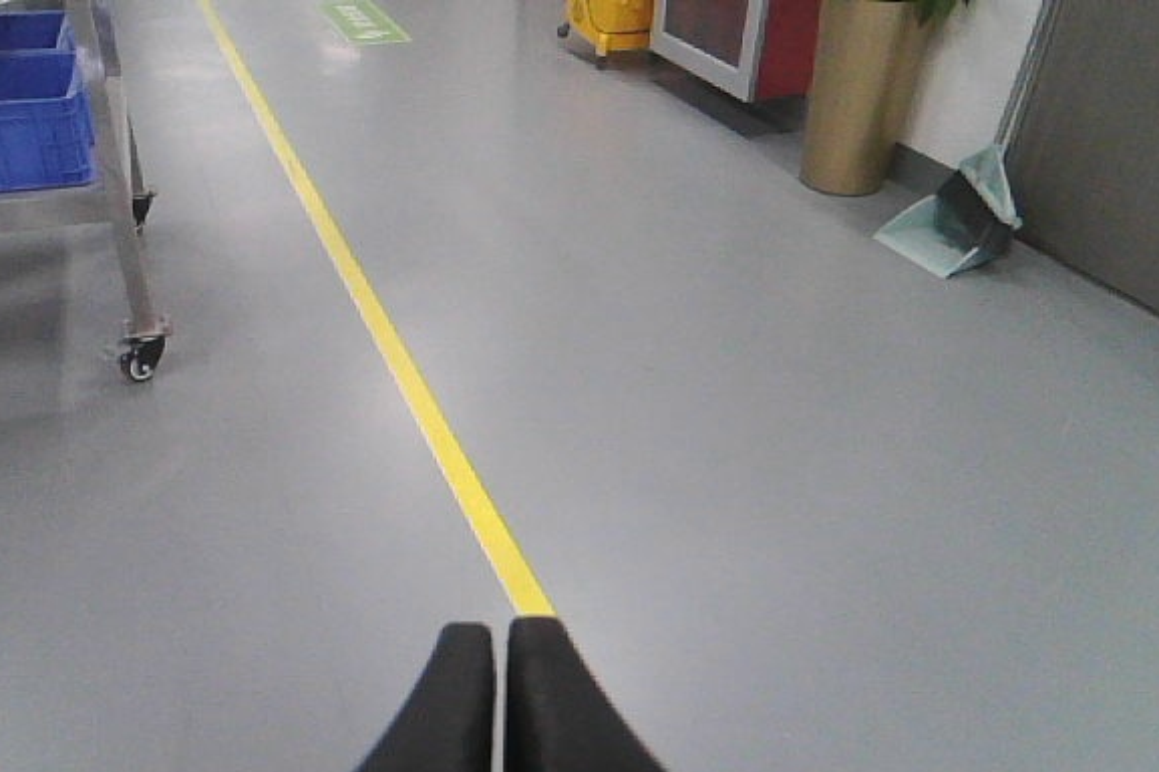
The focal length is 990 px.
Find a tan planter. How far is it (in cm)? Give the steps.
Pixel: (872, 41)
Endpoints: (812, 90), (910, 103)
Size in the image = √((910 - 812)² + (103 - 90)²) = 99 px
Physical size ≈ 26.0 cm
Distance = focal length × physical size / size in the image = 990 × 26.0 / 99 = 260.0 cm
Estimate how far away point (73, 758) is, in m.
1.246
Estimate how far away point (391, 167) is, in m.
2.903
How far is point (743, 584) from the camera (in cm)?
152.9
